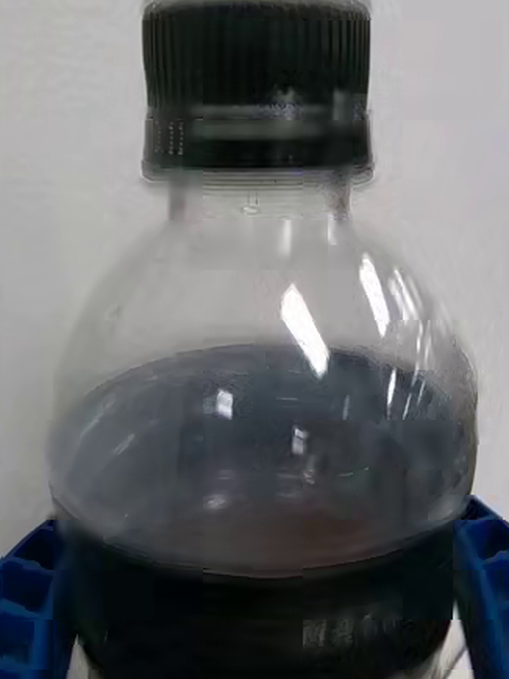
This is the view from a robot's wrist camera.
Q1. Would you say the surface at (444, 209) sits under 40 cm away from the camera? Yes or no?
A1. yes

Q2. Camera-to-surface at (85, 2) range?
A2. around 14.3 cm

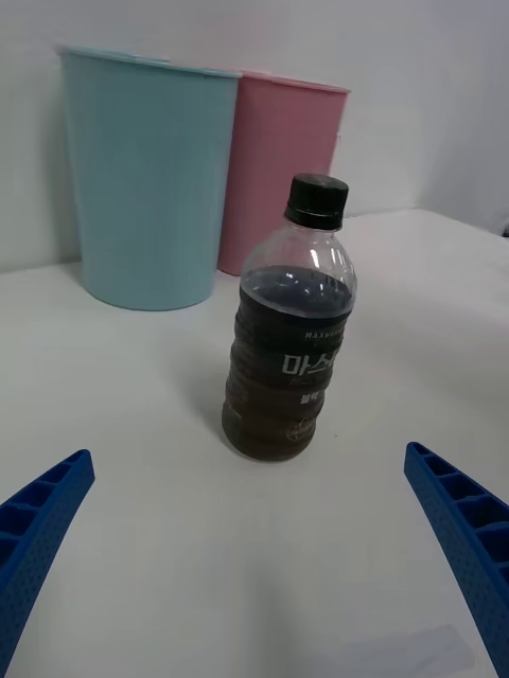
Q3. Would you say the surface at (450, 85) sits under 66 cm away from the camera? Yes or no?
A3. no

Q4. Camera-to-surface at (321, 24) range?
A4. around 56.9 cm

